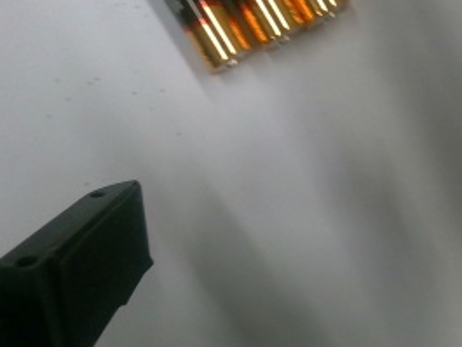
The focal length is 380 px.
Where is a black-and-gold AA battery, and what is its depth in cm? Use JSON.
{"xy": [215, 32], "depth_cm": 10.1}
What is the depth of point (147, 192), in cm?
11.6
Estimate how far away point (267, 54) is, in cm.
11.3
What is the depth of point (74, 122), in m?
0.113
